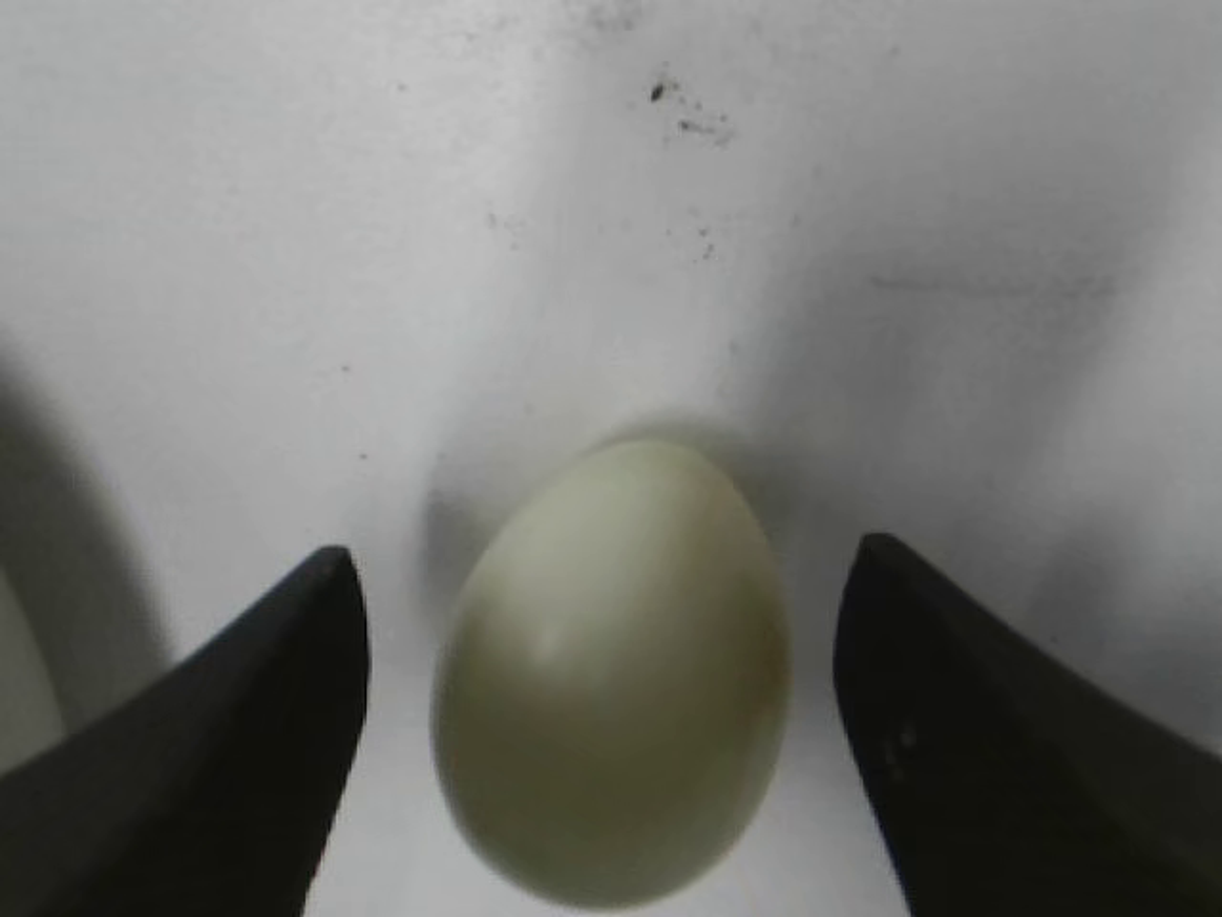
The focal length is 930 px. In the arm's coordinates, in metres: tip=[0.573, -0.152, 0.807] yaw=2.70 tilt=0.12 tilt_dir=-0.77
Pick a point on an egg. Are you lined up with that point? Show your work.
Egg: pixel (611, 667)
Going straight down, the gripper lands at: (606, 620)
Offset right in the image ≈ 0.001 m
Offset up in the image ≈ 0.004 m
Image right, in the arm's axes = (cos(yaw), sin(yaw)) = (cos(2.70), sin(2.70)) = (-0.904, 0.427)
Image up, in the arm's axes = (-sin(yaw), cos(yaw)) = (-0.427, -0.904)
Move = offset right * image right + offset up * image up = 0.001 * (-0.904, 0.427) + 0.004 * (-0.427, -0.904) = (-0.003, -0.003) m
New position = tip + move = (0.573, -0.152) + (-0.003, -0.003) = (0.570, -0.155) m
Distance to move = sqrt((-0.003)^2 + (-0.003)^2) = 0.004 m
Lined up (within 0.02 m)? 0.004 < 0.02, so yes
